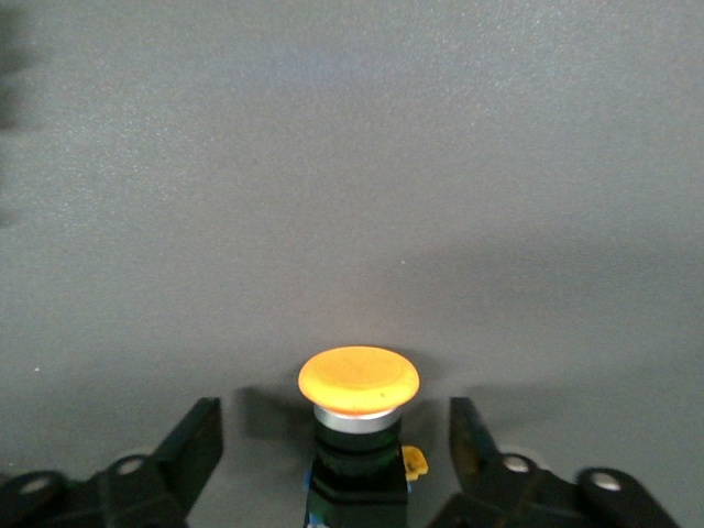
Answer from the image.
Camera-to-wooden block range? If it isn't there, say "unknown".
unknown
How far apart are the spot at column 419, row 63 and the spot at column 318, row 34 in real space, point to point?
approx. 35 mm
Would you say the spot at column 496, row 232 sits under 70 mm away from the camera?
nope
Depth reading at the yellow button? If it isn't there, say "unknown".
approx. 134 mm
